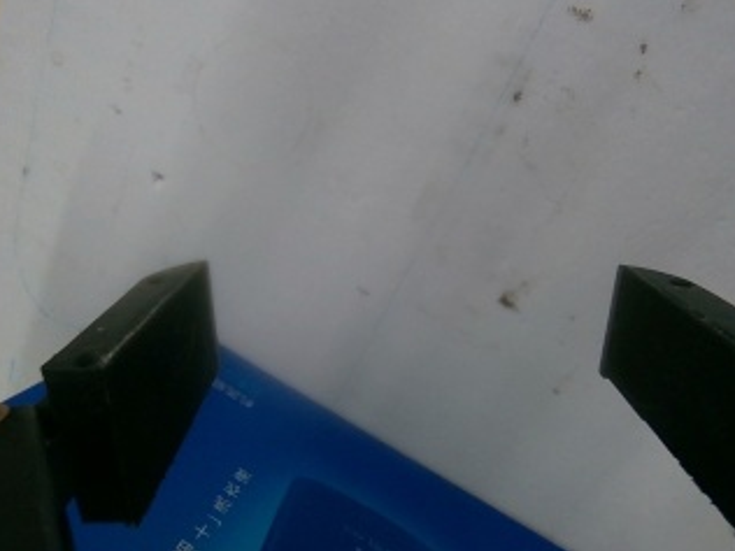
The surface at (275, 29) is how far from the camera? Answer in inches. roughly 7.5 in
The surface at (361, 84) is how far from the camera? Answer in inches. roughly 7.4 in
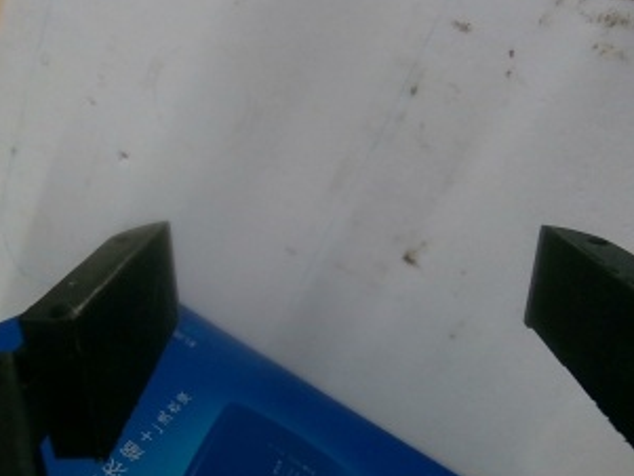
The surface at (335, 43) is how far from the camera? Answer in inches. roughly 8.0 in
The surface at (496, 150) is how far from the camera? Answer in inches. roughly 7.8 in
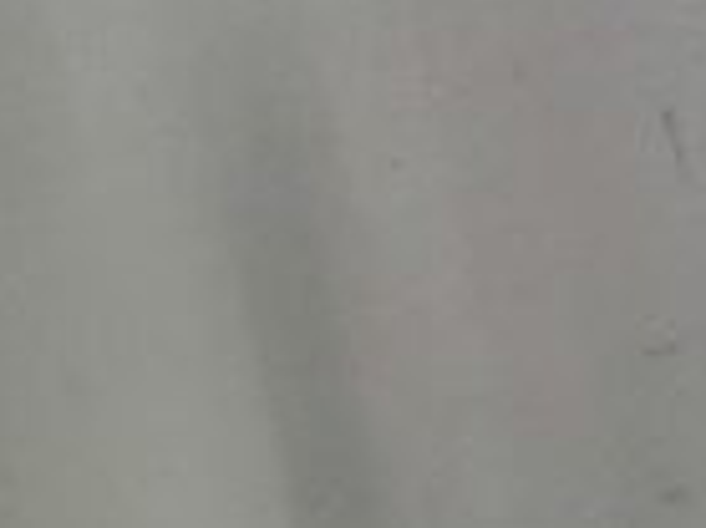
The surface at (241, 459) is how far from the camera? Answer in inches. roughly 8.4 in
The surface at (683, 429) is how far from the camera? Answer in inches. roughly 8.6 in
